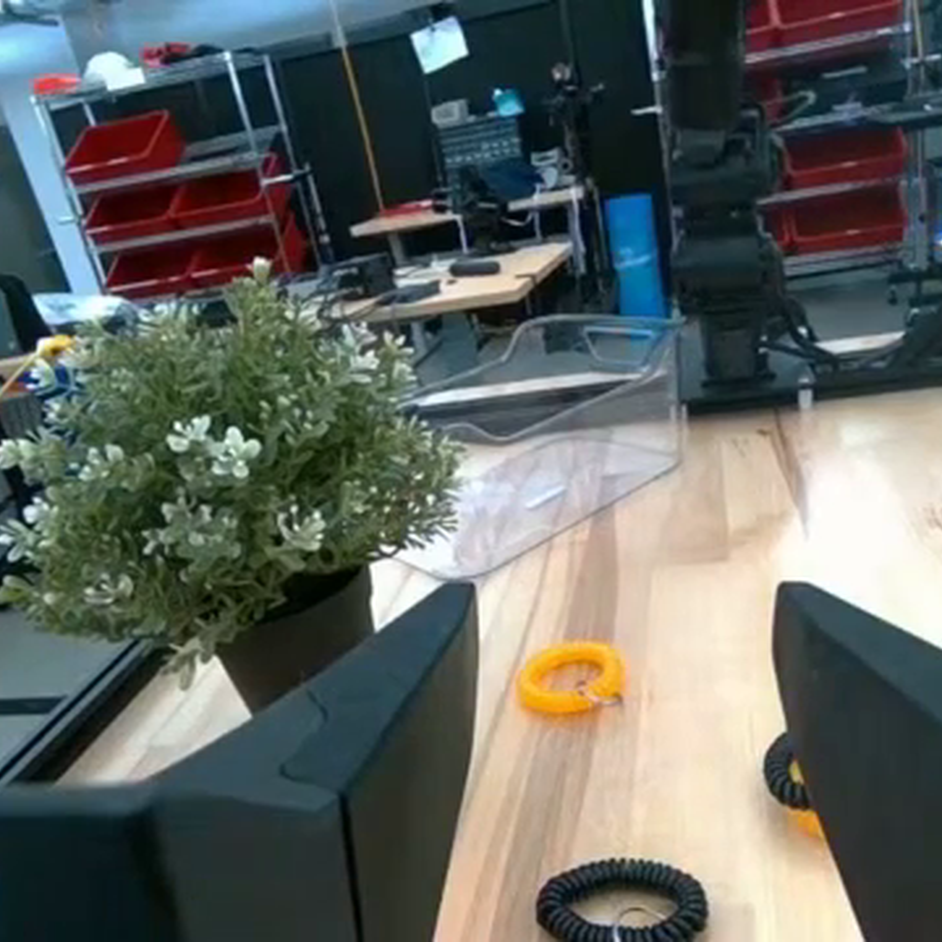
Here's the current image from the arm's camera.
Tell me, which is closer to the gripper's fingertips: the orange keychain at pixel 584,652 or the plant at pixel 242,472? plant
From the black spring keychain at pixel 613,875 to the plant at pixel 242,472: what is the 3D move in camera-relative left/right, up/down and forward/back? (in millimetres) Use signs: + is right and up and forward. [-138, 150, 0]
